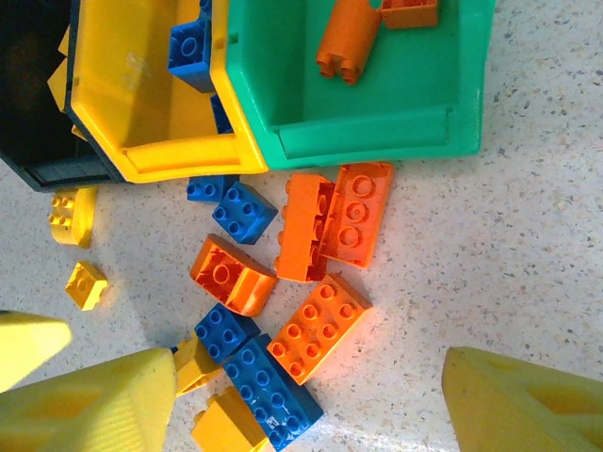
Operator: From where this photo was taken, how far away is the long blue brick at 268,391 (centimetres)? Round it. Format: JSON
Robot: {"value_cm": 23}
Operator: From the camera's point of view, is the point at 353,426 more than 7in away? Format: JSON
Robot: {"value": true}
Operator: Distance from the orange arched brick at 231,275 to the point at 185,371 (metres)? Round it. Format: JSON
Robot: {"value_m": 0.07}
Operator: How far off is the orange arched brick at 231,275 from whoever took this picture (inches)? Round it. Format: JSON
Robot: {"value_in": 10}
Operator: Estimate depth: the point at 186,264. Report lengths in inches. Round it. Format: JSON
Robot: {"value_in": 11}
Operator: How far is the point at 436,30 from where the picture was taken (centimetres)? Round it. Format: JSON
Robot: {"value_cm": 22}
